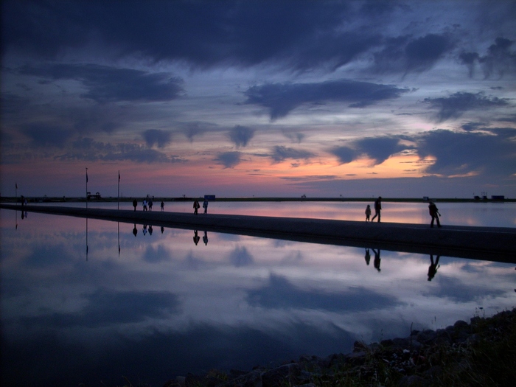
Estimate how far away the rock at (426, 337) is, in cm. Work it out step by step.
Endpoints: (416, 334), (436, 334)
Physical span ≈ 39.5 cm
Span in the image = 436 − 416 = 20 px
Focal length ≈ 390 px
Distance = focal length × physical span ÷ span in the image = 390 × 39.5 ÷ 20 = 770.2 cm
